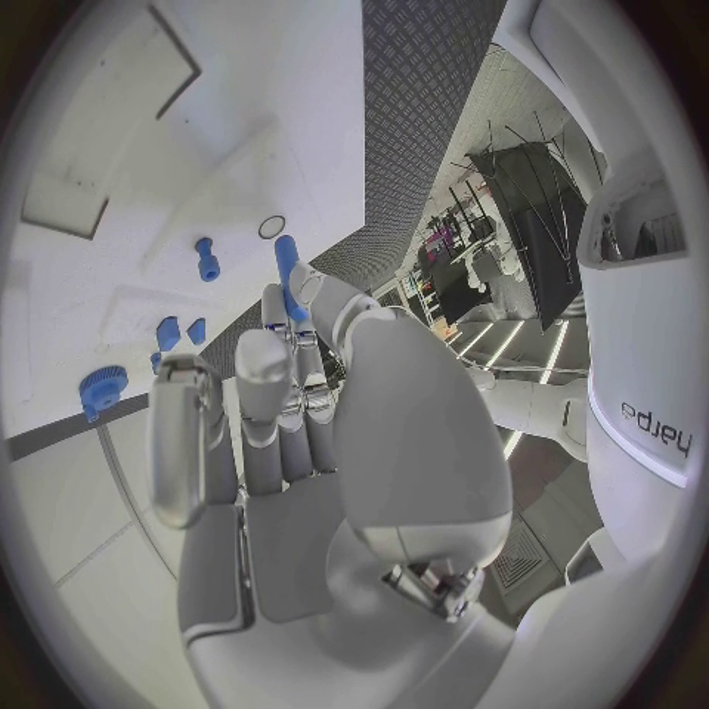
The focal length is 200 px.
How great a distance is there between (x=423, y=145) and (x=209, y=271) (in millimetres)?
193

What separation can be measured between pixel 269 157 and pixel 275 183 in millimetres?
19

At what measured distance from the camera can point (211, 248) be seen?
0.115 meters

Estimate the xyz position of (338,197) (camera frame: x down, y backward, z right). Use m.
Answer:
(-0.108, -0.154, -0.008)

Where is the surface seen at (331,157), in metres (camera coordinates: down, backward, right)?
(-0.104, -0.109, -0.011)

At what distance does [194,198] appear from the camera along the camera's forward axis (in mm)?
75

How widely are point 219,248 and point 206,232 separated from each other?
2.1 cm

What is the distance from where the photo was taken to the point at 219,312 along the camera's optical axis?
199mm

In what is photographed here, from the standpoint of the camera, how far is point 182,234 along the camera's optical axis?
0.284 feet

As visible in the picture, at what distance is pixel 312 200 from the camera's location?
138 mm

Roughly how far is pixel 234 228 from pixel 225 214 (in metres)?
0.014

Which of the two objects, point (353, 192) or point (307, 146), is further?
point (353, 192)

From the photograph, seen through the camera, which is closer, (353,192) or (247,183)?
(247,183)

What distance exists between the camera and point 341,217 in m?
0.186

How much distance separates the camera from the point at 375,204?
20.1cm

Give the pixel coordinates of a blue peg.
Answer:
[287, 272]

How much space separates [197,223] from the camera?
3.50 inches

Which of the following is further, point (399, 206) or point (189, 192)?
point (399, 206)
